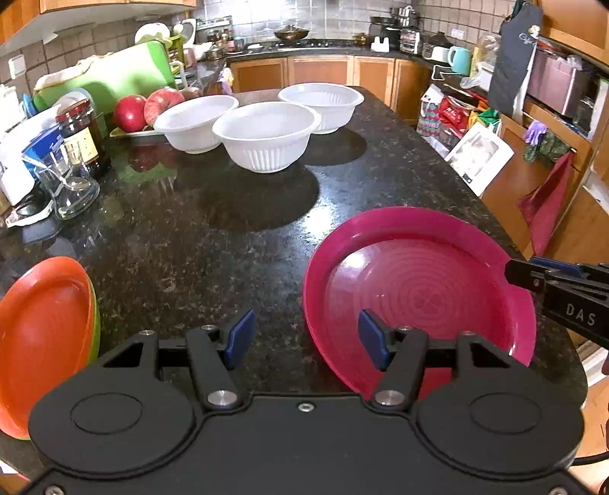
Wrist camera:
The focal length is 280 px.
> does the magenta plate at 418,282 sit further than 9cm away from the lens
yes
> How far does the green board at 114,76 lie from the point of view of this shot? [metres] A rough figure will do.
0.46m
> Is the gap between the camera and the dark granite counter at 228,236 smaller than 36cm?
yes
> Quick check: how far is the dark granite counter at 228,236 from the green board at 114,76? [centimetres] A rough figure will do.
58cm
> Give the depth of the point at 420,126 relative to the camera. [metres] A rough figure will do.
2.34m
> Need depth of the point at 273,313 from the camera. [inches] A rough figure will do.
8in
